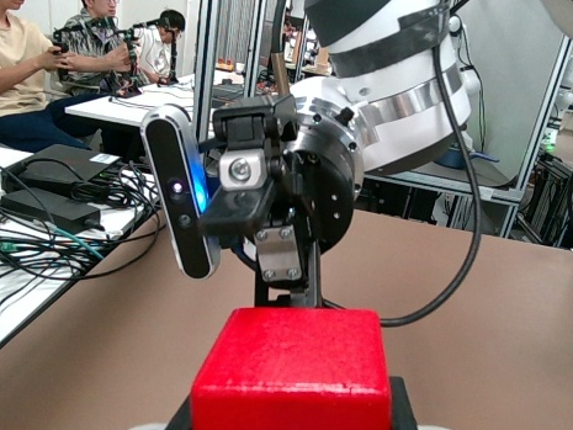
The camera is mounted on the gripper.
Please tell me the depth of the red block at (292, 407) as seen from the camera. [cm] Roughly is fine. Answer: 13
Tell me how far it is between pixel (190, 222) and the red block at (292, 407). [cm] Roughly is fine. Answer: 20
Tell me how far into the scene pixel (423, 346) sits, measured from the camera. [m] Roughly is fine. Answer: 0.83
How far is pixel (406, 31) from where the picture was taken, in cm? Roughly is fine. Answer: 31
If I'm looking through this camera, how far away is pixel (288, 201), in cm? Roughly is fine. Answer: 27
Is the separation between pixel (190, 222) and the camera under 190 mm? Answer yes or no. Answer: no
